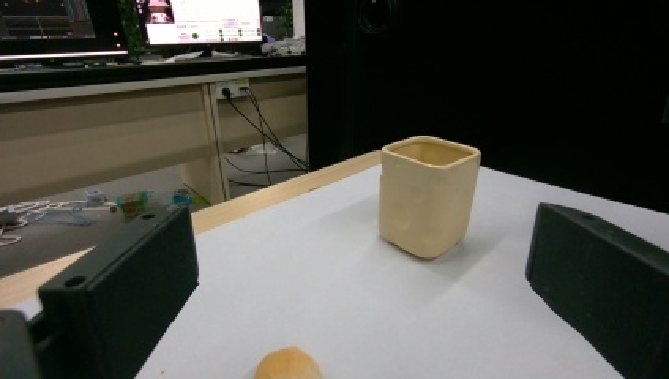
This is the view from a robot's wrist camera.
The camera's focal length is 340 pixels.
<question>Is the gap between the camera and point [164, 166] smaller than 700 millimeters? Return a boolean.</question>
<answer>false</answer>
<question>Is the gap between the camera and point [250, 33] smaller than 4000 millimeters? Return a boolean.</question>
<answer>true</answer>
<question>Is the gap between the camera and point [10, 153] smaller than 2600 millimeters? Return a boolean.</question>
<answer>true</answer>
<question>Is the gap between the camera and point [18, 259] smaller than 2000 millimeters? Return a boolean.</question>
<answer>true</answer>
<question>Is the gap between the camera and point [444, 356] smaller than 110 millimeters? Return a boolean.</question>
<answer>false</answer>
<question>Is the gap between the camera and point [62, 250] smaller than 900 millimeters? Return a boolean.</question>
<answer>false</answer>
